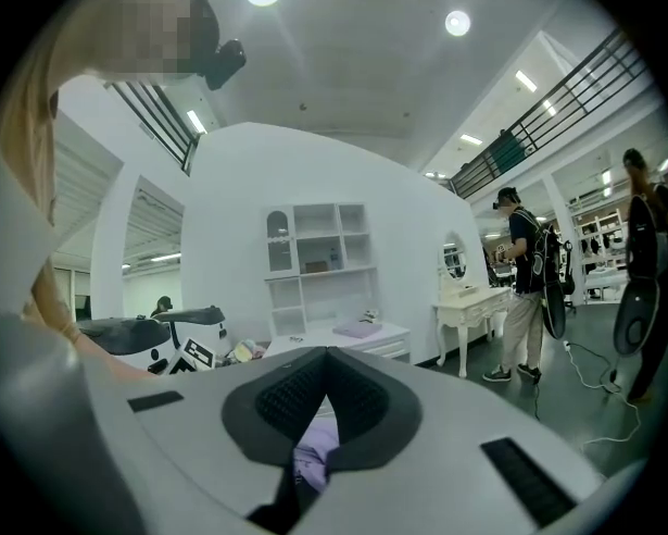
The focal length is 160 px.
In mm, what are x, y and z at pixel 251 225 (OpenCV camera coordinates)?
(-919, -466, 1680)

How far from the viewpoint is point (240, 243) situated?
5.387 ft

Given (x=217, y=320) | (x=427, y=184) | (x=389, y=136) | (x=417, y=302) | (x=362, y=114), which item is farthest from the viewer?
(x=389, y=136)

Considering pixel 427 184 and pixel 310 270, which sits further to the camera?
pixel 427 184

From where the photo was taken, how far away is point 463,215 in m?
2.071

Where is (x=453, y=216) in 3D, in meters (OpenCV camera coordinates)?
(1.734, -0.726, 2.033)

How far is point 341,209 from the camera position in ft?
5.208

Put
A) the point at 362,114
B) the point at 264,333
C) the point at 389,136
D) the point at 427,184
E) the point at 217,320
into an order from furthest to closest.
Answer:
the point at 389,136, the point at 362,114, the point at 427,184, the point at 264,333, the point at 217,320

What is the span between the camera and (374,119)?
13.667ft

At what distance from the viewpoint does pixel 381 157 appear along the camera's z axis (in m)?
2.019

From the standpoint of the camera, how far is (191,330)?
0.945 m

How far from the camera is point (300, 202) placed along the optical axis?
1.777 m

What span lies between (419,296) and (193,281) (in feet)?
8.605

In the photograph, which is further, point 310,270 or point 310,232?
point 310,232

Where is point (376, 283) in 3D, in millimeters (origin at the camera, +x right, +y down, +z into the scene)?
(408, 152, 1551)

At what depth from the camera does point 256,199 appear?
172.6 centimetres

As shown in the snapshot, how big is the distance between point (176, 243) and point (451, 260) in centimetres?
546.0

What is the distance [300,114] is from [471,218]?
5.036 m

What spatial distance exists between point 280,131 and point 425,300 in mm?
3023

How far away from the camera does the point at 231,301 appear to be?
5.093 feet

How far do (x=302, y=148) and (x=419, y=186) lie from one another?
5.560ft

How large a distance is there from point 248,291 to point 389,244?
1.640 metres

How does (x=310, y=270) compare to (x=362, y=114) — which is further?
(x=362, y=114)
